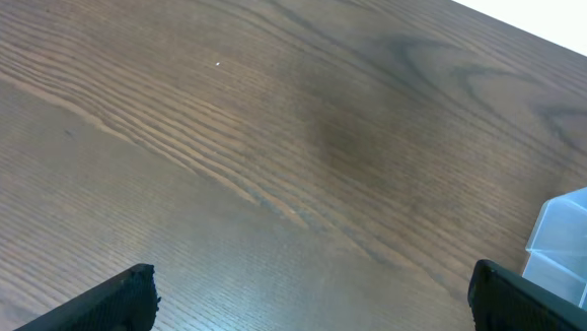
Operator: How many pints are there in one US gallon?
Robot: 8 pints
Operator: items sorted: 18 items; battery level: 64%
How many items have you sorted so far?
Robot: I have sorted 18 items so far.
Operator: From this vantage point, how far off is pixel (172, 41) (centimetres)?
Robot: 40.5 cm
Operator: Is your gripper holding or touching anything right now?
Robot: No, nothing is visible between the gripper's fingers.
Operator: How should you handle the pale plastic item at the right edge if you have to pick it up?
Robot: Grip its rim gently
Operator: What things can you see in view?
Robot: Wooden surface, pale plastic item, black gripper fingers
